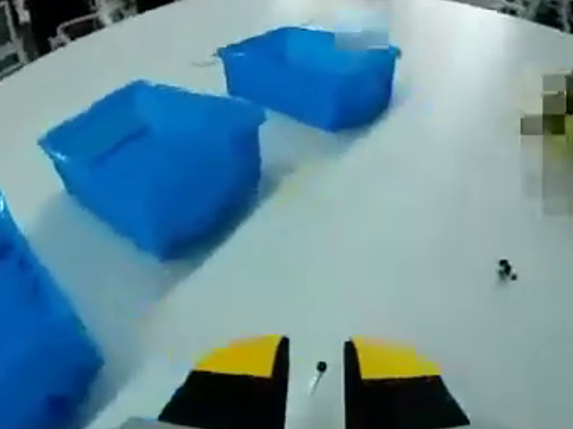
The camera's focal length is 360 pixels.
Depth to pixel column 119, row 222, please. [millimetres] 223mm
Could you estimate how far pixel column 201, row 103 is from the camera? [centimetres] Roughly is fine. 28cm
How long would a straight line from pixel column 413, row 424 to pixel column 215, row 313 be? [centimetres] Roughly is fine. 14cm
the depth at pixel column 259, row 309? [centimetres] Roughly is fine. 19cm
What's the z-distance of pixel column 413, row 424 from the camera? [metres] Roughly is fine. 0.07m
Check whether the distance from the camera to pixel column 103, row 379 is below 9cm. no
